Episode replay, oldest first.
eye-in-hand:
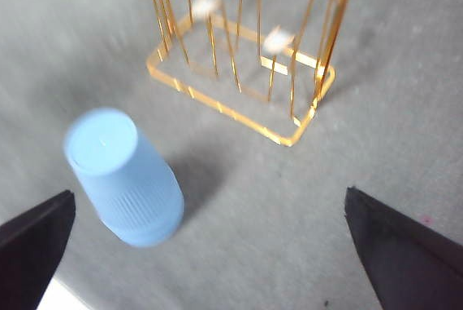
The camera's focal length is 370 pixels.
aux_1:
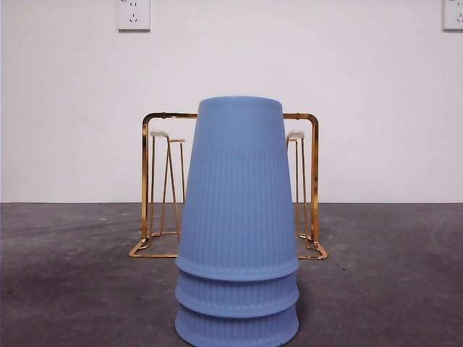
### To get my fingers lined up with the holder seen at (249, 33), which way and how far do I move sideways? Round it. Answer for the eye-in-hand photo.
Maybe 6 cm right.

